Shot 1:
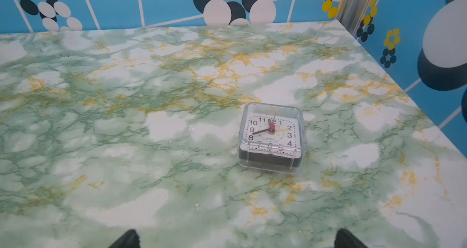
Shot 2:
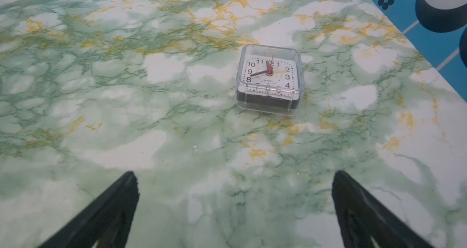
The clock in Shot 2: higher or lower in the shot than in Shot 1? higher
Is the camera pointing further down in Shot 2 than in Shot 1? yes
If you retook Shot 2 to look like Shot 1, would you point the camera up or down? up
